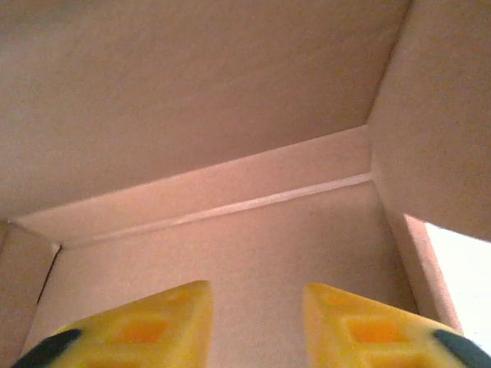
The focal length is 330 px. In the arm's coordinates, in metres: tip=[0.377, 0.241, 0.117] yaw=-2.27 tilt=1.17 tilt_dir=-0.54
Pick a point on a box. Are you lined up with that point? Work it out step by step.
Box: at (319, 180)
Where the gripper would land if it went straight down: (327, 363)
Gap right in the image: about 0.012 m (as if seen from straight overhead; perspective puts the point's pixel left of the landing spot)
Gap up in the image: about 0.104 m
Image right, in the arm's axes = (cos(yaw), sin(yaw)) = (cos(-2.27), sin(-2.27)) = (-0.644, -0.765)
Image up, in the arm's axes = (-sin(yaw), cos(yaw)) = (0.765, -0.644)
Move = gap right * image right + gap up * image up = 0.012 * (-0.644, -0.765) + 0.104 * (0.765, -0.644) = (0.072, -0.076) m
Goal = tip + move = (0.377, 0.241) + (0.072, -0.076) = (0.449, 0.165) m
Length of the move = sqrt(0.072^2 + (-0.076)^2) = 0.105 m
Lined up (within 0.02 m)? 0.105 >= 0.02, so no
